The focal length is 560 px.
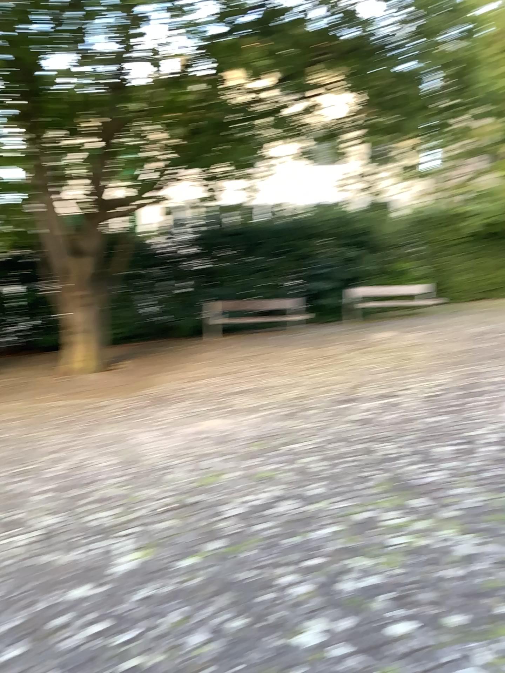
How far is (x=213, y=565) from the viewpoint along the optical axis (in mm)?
2566

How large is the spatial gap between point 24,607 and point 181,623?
72 cm

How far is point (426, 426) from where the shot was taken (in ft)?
14.3

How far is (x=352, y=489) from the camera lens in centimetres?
330

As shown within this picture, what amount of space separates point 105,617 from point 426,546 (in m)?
1.43

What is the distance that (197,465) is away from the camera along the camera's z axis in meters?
3.97

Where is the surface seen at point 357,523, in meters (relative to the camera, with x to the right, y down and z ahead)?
(0.54, 0.99, 2.84)

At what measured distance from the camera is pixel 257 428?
4.79m

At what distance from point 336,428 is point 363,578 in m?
2.26

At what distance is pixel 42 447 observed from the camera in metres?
4.74

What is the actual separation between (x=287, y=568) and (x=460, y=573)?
729 mm

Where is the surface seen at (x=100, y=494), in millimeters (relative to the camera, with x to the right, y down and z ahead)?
(-964, 1051, 3549)

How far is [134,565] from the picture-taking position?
8.61ft

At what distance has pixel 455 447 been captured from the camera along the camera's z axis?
12.6 feet

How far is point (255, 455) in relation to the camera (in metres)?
4.09

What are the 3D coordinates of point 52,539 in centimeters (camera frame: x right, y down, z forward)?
(-106, 112, 296)
